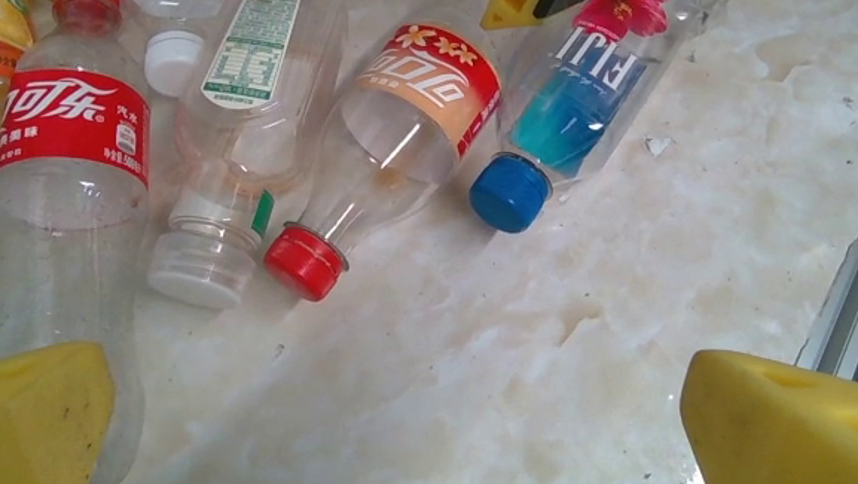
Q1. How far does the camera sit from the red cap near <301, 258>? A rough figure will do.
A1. 229 mm

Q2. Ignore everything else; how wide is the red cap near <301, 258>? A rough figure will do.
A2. 30 mm

